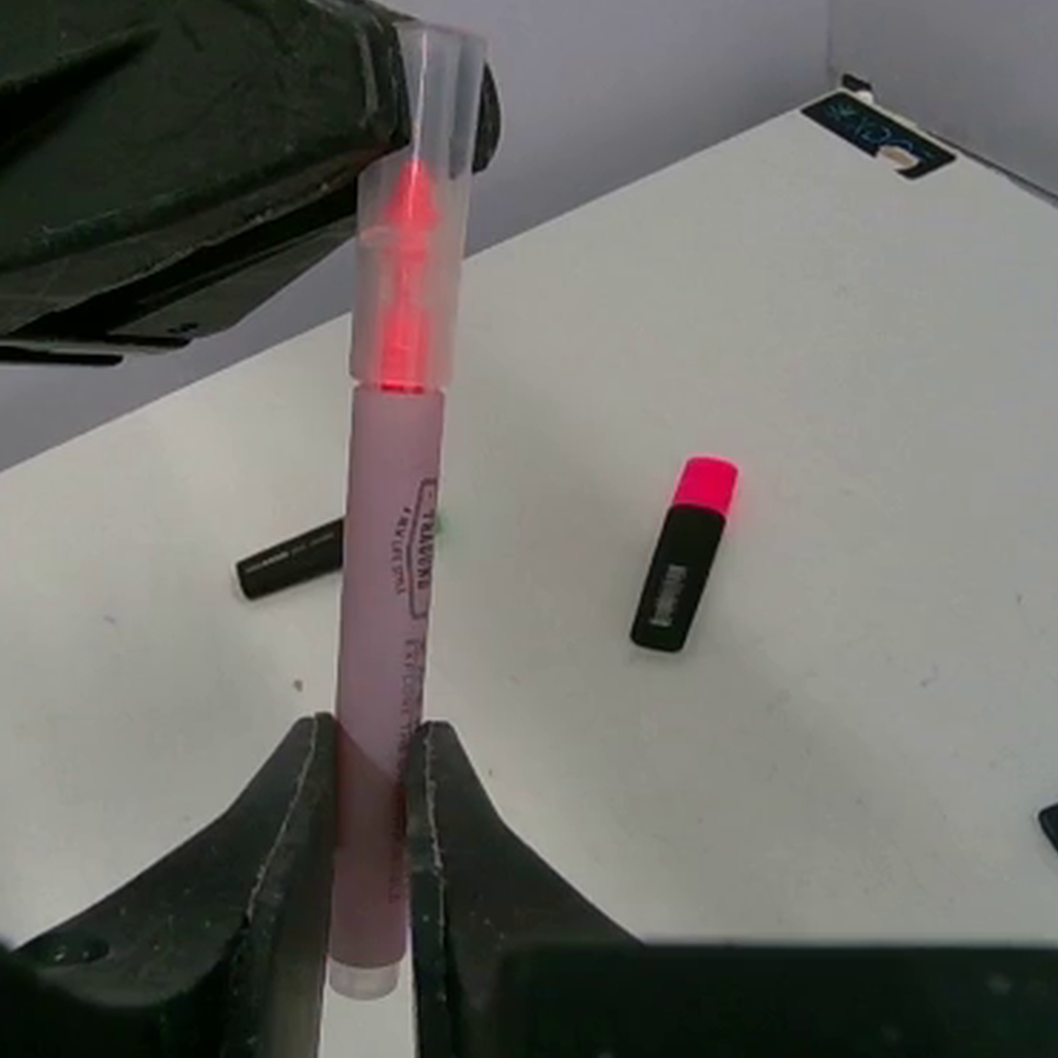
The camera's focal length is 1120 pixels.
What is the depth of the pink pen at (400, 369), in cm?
13.6
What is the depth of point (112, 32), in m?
0.137
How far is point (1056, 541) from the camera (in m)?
0.484
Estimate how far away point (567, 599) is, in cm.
52.3
